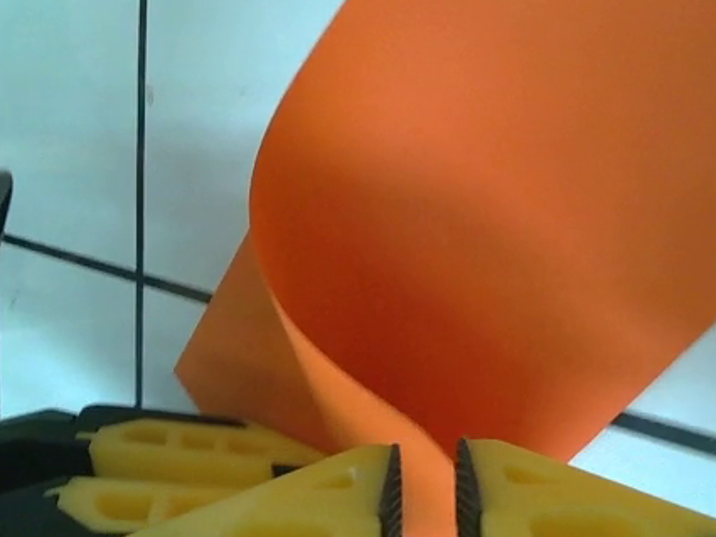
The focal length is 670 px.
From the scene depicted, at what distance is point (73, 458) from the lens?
151 mm

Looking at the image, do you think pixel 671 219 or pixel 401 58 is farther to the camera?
pixel 401 58

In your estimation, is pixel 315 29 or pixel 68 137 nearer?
pixel 315 29

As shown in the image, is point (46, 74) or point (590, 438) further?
point (46, 74)

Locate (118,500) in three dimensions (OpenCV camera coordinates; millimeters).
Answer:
(-45, 43, 131)

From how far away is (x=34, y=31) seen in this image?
0.24 metres

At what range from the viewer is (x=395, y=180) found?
14.5 centimetres

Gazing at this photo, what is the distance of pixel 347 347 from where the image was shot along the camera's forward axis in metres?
0.16

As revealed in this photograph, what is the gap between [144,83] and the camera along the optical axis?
20.1cm

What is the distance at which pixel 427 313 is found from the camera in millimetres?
144

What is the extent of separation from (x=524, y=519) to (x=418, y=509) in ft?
0.26

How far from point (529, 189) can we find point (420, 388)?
51 mm

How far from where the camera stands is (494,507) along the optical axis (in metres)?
0.07

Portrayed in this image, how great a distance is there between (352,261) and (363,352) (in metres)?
0.02

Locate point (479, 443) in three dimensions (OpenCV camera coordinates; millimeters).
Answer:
(16, 23, 88)

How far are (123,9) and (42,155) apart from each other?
6.9cm

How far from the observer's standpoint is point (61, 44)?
0.23 meters
